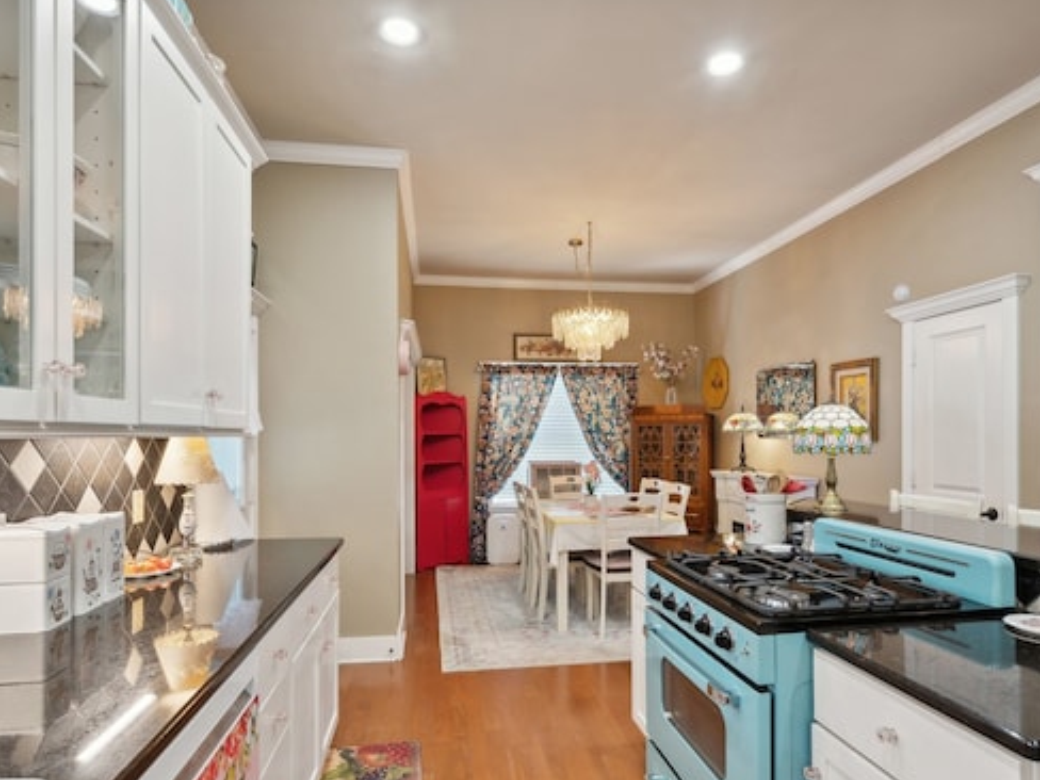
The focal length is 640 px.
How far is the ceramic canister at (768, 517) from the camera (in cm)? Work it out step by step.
Opposite edges: (762, 493), (762, 547)
Actual size ~ 19.7 cm
Size in pixels = 547 - 493 = 54 px
Depth = focal length * actual size / size in pixels = 640 * 19.7 / 54 = 233.5 cm
